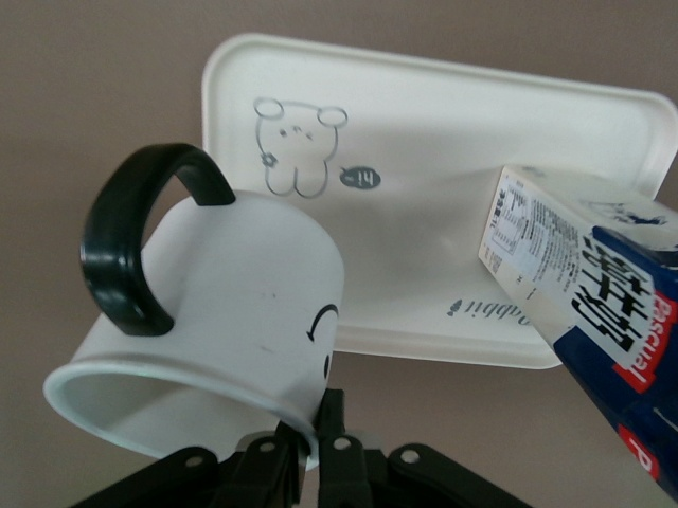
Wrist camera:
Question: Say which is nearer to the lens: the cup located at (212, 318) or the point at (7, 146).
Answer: the cup located at (212, 318)

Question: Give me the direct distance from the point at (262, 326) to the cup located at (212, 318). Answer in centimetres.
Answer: approximately 1.5 cm

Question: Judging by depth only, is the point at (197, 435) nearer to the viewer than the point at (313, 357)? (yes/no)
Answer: no

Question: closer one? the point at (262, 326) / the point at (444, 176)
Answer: the point at (262, 326)

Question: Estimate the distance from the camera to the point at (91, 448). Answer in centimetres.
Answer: approximately 39.8 cm

